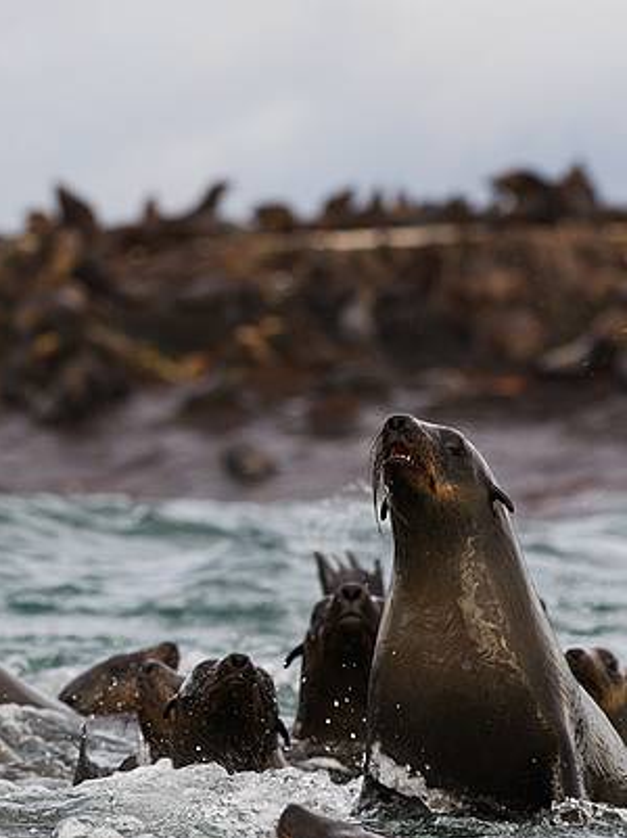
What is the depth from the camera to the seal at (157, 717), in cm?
1876.6
